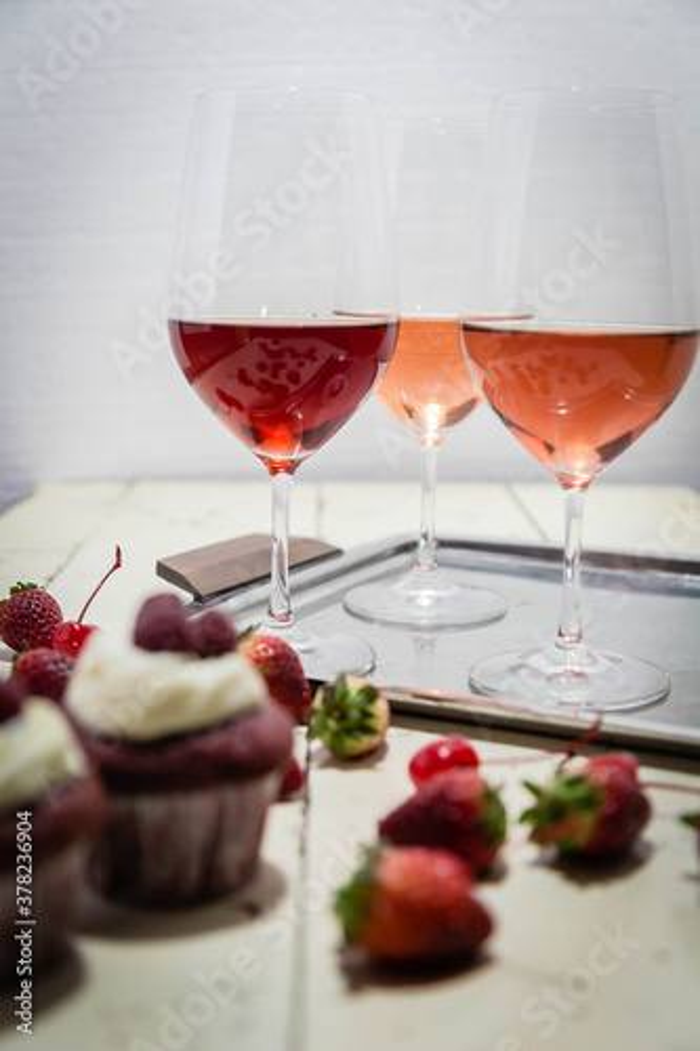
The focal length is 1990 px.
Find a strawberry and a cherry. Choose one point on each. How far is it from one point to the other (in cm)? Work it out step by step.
Strawberry: at (413, 907), depth ≈ 51.2 cm
Cherry: at (78, 629), depth ≈ 75.4 cm
Difference across the image ≈ 13.2 cm
Depth difference = 75.4 - 51.2 = 24.2 cm
Straight-line distance = √(difference across the image² + depth difference²) = √(13.2² + 24.2²) = 27.6 cm
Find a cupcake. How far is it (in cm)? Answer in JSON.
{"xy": [177, 755], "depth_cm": 54.5}
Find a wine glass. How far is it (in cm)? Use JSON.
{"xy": [581, 328], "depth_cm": 68.3}
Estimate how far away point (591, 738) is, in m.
0.654
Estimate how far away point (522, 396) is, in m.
0.703
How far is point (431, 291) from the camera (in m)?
0.884
